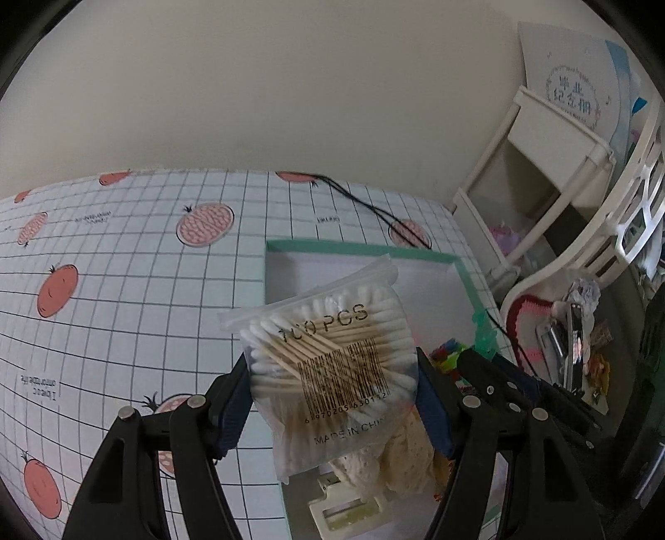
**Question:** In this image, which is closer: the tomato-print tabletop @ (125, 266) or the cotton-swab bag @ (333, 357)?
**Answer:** the cotton-swab bag

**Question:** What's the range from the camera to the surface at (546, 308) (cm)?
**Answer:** 31.3 cm

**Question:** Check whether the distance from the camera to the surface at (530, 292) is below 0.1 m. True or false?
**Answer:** false

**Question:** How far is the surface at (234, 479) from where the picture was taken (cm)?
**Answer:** 13.1 cm

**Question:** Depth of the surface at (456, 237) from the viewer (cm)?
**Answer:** 37.1 cm

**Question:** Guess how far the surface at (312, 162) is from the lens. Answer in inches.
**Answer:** 13.7 in

